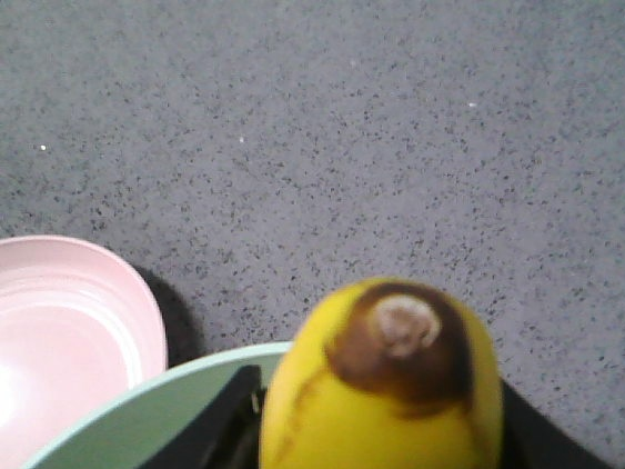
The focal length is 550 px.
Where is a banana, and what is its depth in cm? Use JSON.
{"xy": [383, 419], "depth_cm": 6.8}
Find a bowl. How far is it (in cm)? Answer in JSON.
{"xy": [82, 332], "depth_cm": 28.3}
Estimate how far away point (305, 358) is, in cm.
7.7
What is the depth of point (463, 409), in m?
0.072
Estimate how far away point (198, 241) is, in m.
0.315
